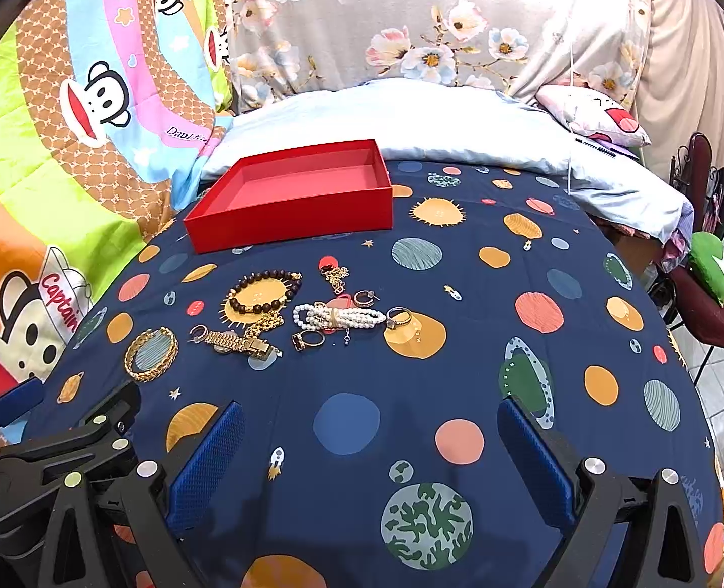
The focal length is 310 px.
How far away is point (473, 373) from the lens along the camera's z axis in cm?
20.1

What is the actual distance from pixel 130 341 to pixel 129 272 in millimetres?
151

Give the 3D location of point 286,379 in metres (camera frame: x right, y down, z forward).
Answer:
(-0.054, 0.060, 0.210)

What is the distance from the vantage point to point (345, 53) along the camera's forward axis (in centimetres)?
96.6

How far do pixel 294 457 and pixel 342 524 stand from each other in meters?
0.051

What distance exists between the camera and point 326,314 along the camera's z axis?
9.42 inches

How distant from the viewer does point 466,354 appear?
21.4 centimetres

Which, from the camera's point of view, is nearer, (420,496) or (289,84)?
(420,496)

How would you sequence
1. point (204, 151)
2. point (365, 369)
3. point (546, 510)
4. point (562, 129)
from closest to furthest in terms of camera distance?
point (546, 510), point (365, 369), point (204, 151), point (562, 129)

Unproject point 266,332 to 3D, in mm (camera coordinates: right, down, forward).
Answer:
(-79, 31, 246)

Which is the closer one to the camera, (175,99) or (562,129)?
(175,99)

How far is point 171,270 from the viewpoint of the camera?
0.330 meters

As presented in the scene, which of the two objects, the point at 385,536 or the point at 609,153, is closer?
the point at 385,536

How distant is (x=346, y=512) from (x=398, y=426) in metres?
0.062

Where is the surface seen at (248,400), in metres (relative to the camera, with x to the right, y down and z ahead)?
(-0.080, 0.073, 0.198)

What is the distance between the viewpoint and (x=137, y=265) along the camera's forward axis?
0.352 metres

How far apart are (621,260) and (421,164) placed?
35.7 centimetres

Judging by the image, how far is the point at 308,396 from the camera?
0.199 m

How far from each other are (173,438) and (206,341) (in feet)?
0.289

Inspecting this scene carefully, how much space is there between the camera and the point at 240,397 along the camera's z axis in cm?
20.0

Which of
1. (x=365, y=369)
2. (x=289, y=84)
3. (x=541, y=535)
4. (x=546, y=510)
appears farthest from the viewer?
(x=289, y=84)

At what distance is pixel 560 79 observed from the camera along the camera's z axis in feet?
2.761

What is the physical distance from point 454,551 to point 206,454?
0.437 ft
